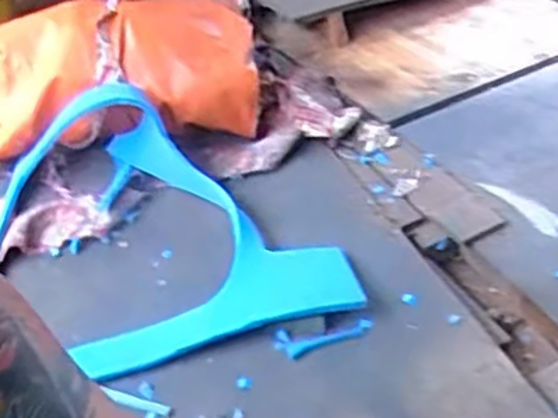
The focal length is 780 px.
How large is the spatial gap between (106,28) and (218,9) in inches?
9.17

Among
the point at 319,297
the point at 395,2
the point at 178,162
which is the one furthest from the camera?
the point at 395,2

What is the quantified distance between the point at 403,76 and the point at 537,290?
75.2 cm

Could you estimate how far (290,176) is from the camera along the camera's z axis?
59.51 inches

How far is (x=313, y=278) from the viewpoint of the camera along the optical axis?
1243 millimetres

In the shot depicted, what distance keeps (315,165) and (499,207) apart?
0.35 metres

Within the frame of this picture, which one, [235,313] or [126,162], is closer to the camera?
[235,313]

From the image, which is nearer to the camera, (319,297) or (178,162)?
(319,297)

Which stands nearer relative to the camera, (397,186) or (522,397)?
(522,397)

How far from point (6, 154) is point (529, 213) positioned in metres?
1.03

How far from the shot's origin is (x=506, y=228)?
4.474 feet

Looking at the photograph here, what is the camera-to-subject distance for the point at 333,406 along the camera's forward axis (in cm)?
109.6

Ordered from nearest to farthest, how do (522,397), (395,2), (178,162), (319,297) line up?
1. (522,397)
2. (319,297)
3. (178,162)
4. (395,2)

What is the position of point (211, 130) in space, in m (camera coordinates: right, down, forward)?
(-0.135, -0.157, 1.568)

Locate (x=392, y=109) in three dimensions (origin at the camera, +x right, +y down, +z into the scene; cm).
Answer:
(24.4, -21.4, 168.8)

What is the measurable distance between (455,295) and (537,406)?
249 mm

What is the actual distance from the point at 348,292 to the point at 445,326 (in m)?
0.15

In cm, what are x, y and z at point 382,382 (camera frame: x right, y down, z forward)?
(14.6, 24.4, 111.2)

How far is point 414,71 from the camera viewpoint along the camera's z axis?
1860 mm

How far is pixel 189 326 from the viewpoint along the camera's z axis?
4.069 ft

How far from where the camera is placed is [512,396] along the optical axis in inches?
41.96

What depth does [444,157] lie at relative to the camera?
5.099 feet

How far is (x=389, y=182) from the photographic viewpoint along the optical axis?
1483 mm
